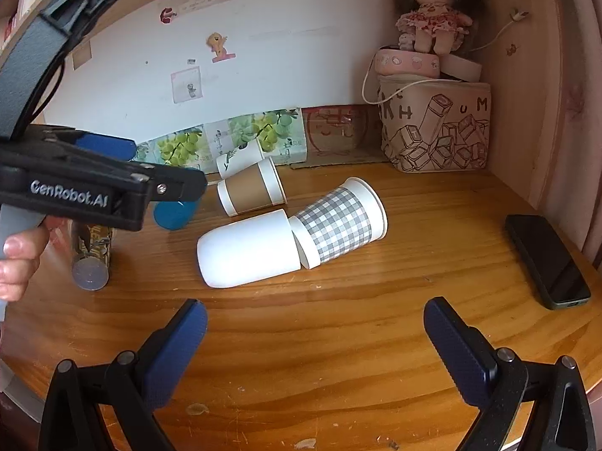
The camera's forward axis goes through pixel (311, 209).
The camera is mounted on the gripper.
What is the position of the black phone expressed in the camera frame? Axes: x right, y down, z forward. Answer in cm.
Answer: 25.4, 1.6, 23.0
